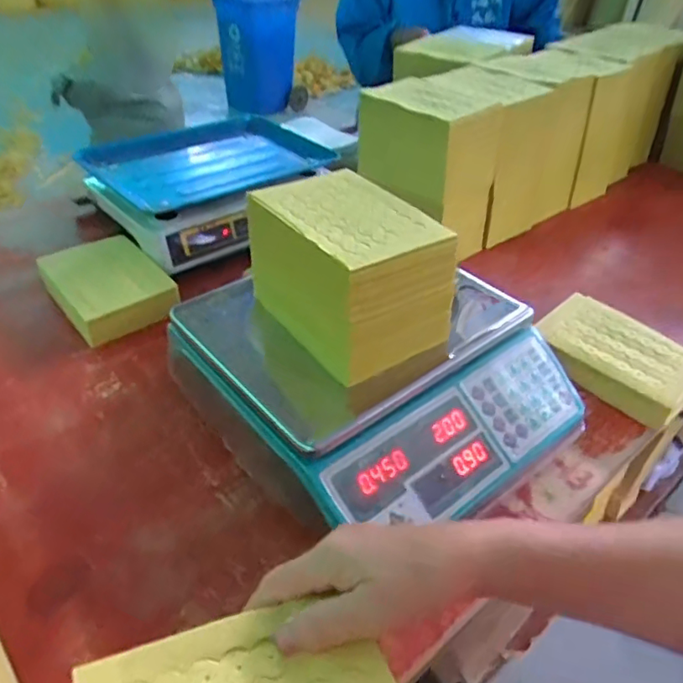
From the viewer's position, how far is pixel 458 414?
0.505 metres

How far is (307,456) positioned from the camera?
0.437 metres

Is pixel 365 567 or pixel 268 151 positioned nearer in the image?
pixel 365 567

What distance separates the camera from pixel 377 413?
46.7cm

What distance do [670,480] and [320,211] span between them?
41.10 inches

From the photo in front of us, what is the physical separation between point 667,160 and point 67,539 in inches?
44.62

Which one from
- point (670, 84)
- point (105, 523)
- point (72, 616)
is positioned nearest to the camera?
point (72, 616)

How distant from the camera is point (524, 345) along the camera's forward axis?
0.566 metres

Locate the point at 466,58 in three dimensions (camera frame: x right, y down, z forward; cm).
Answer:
(19.9, -45.2, 89.8)

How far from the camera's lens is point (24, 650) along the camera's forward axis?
403mm

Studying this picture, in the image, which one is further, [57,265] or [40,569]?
[57,265]

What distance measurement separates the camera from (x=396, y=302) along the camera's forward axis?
46.1cm

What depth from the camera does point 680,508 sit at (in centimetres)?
183.4

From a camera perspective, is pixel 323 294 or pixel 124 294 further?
pixel 124 294

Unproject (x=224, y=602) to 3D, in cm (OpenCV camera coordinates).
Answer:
(-9.1, 20.2, 43.7)

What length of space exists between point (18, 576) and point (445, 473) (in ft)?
1.148

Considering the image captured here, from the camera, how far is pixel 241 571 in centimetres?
45.5

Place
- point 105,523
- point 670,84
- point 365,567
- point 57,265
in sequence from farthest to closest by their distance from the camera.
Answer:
point 670,84 > point 57,265 > point 105,523 > point 365,567

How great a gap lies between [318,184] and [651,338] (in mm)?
419

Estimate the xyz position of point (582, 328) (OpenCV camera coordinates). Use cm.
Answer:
(27.8, -1.5, 64.8)

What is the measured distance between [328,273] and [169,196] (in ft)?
1.229

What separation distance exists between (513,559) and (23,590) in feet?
1.211

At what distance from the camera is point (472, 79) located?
2.653 ft
